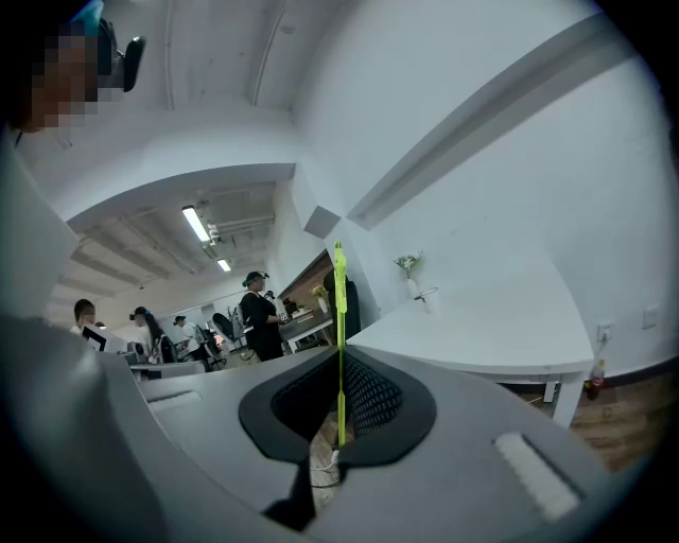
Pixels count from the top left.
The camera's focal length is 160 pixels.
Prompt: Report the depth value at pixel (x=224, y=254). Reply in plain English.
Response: The distance between the lens and pixel (x=224, y=254) is 383.5 centimeters.

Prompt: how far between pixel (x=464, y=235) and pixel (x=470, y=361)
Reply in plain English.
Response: The actual distance between pixel (x=464, y=235) and pixel (x=470, y=361) is close to 63.9 centimeters.

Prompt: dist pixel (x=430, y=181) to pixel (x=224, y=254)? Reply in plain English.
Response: The estimated distance from pixel (x=224, y=254) to pixel (x=430, y=181) is 483.2 centimeters.

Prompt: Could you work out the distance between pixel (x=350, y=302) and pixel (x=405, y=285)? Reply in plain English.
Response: The Euclidean distance from pixel (x=350, y=302) to pixel (x=405, y=285) measures 41.2 centimeters.

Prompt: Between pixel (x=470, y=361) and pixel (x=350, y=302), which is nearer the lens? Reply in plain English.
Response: The nearer to the camera, of pixel (x=350, y=302) and pixel (x=470, y=361), is pixel (x=470, y=361).

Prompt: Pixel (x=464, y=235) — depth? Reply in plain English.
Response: In this image, the depth of pixel (x=464, y=235) is roughly 67.0 centimeters.

